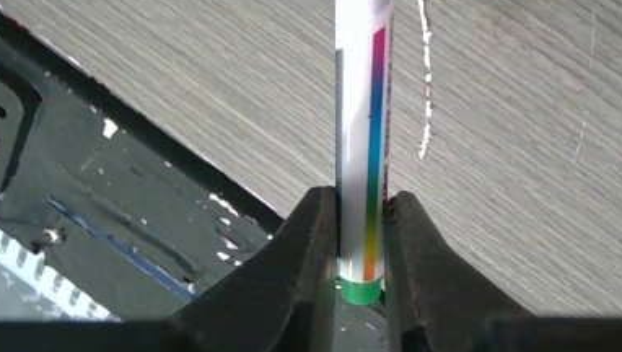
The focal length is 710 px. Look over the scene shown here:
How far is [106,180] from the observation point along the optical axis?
1.045ft

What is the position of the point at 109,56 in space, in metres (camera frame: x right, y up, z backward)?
(-0.079, 0.048, -0.283)

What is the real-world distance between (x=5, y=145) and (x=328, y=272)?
0.814ft

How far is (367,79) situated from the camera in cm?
12.3

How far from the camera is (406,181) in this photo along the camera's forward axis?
0.257 meters

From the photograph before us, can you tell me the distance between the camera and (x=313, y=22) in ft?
0.782

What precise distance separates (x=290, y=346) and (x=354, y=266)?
0.237 ft

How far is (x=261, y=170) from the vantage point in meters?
0.282

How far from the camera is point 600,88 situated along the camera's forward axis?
0.210 metres

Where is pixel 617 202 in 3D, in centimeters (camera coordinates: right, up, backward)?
(10.2, -0.9, -22.6)

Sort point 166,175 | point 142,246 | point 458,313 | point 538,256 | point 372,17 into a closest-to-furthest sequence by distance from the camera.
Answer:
1. point 458,313
2. point 372,17
3. point 538,256
4. point 166,175
5. point 142,246

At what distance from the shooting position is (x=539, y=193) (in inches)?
9.31

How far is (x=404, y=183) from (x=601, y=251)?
0.239ft

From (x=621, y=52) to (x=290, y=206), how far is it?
0.139m

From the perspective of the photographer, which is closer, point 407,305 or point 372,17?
point 407,305

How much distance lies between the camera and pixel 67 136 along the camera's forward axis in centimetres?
31.4

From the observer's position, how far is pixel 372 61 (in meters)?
0.122

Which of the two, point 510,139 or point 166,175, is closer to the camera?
point 510,139

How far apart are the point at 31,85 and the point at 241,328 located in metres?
0.259

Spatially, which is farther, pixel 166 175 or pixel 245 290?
pixel 166 175

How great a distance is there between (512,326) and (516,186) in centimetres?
21.2

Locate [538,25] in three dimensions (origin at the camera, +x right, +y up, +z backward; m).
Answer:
(0.070, 0.046, -0.207)

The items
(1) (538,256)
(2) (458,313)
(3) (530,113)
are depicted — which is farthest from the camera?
(1) (538,256)
